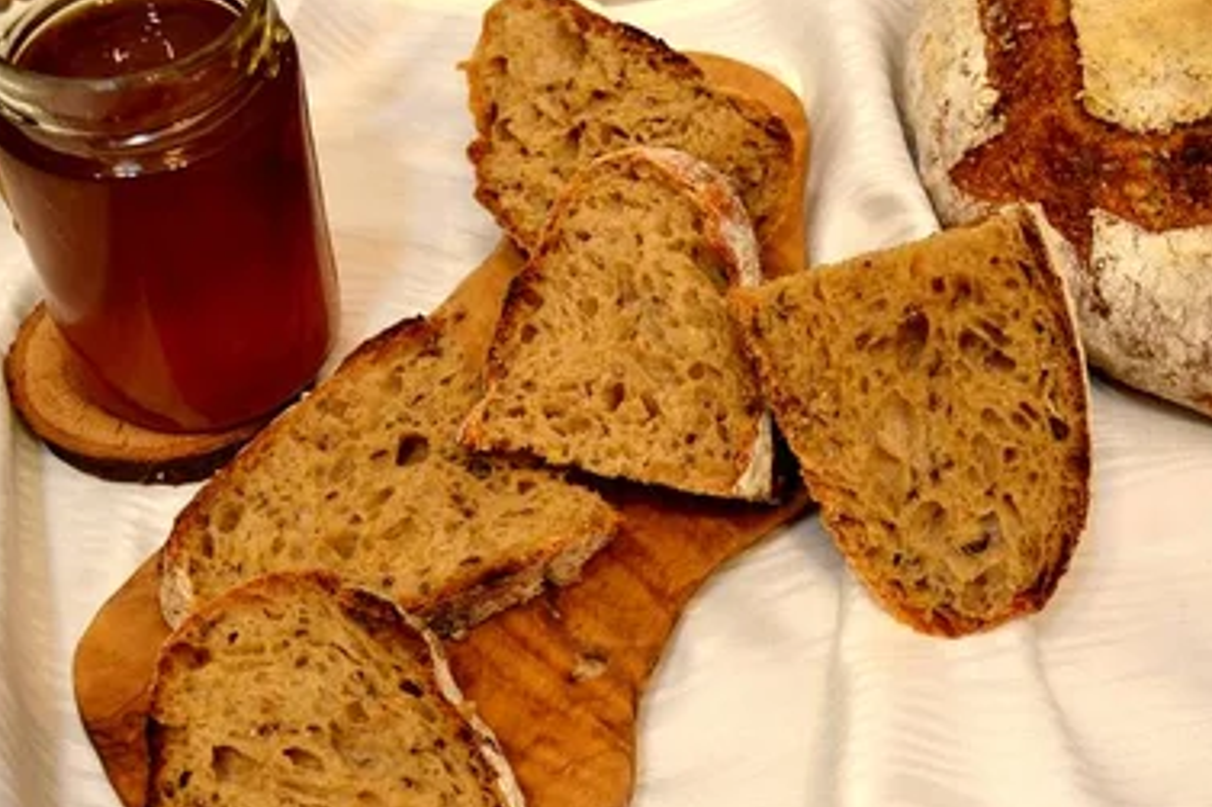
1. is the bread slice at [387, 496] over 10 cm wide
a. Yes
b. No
b.
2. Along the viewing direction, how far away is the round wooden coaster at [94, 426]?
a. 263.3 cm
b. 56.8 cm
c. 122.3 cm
b.
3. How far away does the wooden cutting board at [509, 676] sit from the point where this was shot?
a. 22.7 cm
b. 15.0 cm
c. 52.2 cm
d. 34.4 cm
c.
